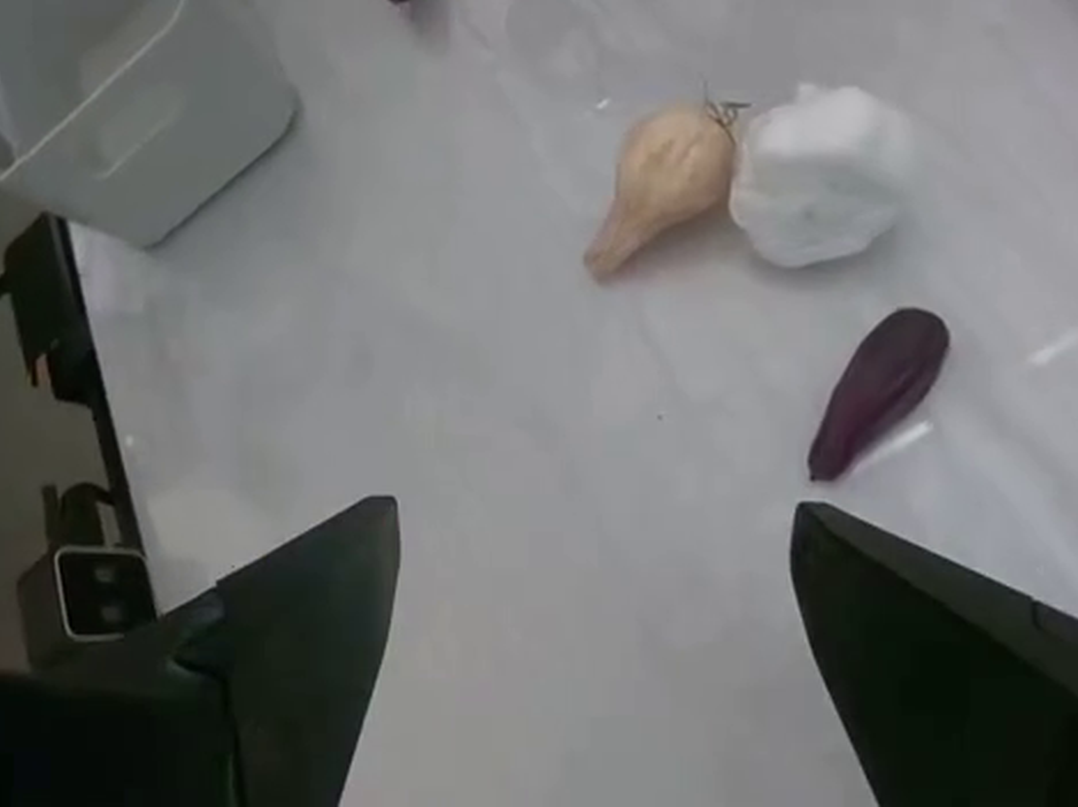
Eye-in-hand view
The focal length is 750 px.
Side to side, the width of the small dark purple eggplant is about 0.9 in.
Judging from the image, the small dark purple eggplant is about 2.2 in long.
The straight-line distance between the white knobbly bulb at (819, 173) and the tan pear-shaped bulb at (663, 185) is 2.1 in.
